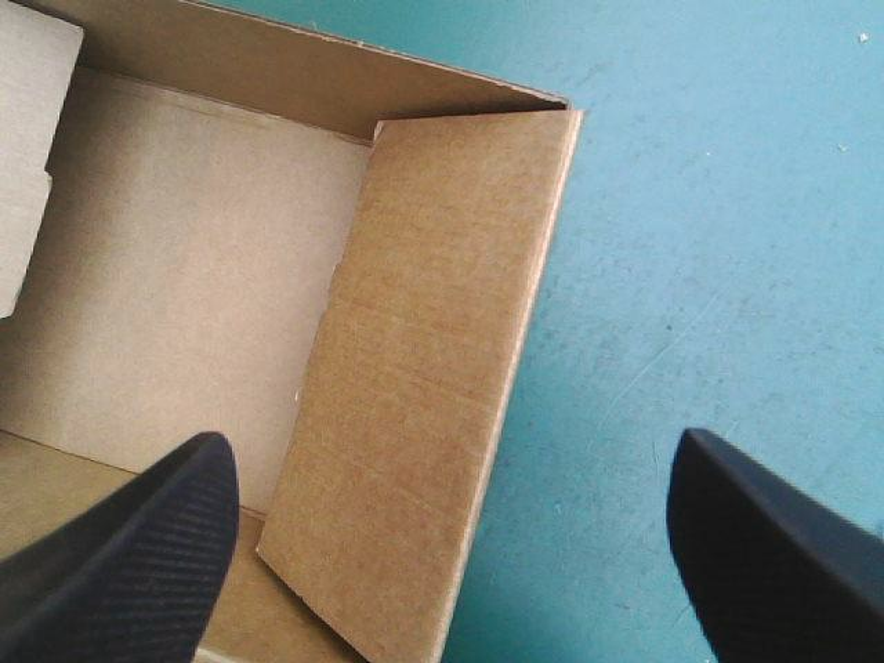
(1) I'm aiming for the box seen at (290, 254): left or right from here?
Options: right | left
Solution: left
(2) Going 80 mm along the direction the fingers point: short of the box seen at (290, 254) still?
Options: No | Yes
Solution: Yes
